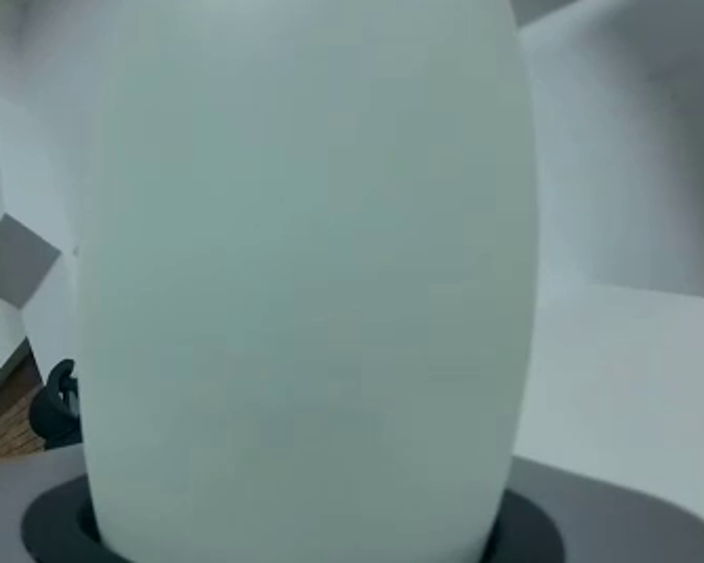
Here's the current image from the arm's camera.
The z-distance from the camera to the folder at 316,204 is 47 mm.
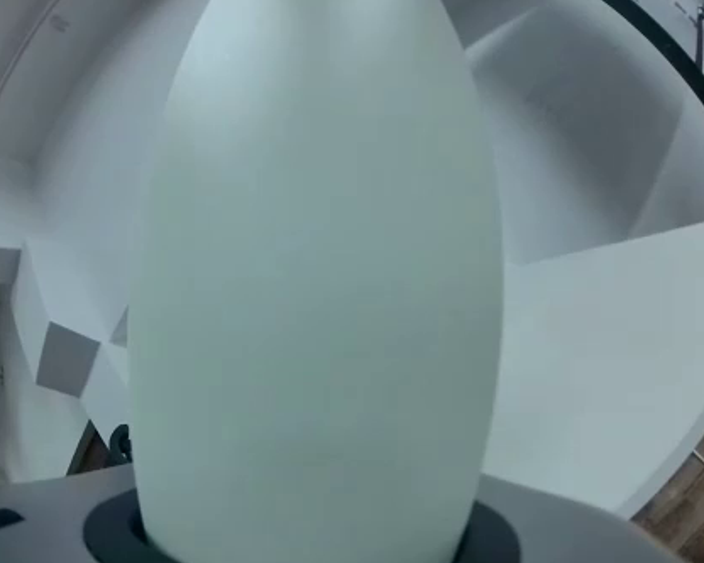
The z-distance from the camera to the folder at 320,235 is 49 mm.
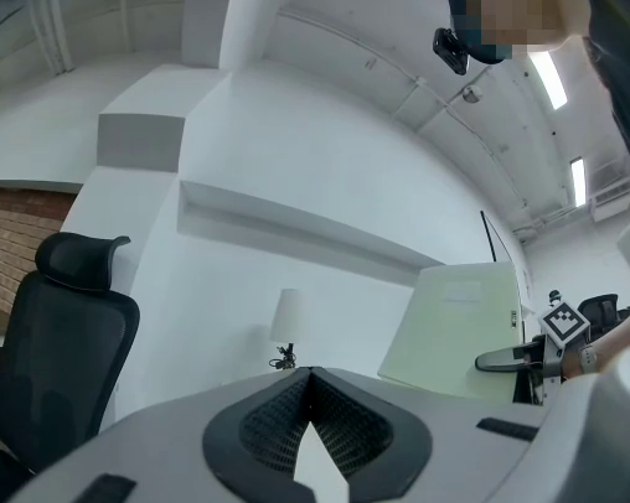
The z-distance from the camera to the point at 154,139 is 517 mm.
